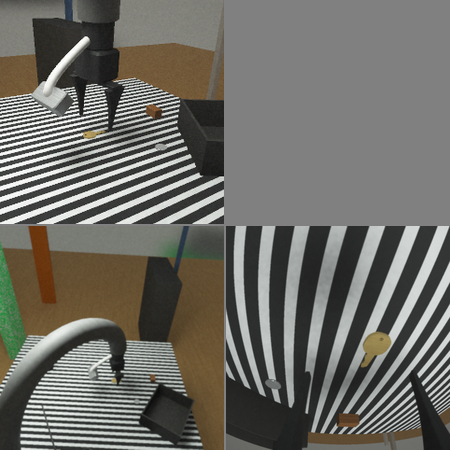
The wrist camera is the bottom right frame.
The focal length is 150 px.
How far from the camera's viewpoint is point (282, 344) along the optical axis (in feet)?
0.461

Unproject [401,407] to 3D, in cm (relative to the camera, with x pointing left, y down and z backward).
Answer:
(-11.8, 13.3, -24.6)

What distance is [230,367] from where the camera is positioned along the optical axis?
0.166 metres

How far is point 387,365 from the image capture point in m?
0.162

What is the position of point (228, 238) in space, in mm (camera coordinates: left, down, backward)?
(83, -73, -75)

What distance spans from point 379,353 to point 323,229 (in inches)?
4.67

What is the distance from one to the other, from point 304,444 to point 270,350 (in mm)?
171

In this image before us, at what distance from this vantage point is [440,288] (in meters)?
0.102

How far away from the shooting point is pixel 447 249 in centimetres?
8.0

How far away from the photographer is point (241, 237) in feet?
0.252

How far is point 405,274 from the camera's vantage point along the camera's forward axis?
0.321 feet

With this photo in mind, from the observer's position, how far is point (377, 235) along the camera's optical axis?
8.1 centimetres

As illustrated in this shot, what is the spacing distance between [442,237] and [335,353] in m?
0.140

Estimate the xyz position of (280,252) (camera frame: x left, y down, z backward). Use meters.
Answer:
(0.041, -0.059, -0.088)

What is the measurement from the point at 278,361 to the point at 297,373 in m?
0.027

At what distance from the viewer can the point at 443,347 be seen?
14.7 centimetres
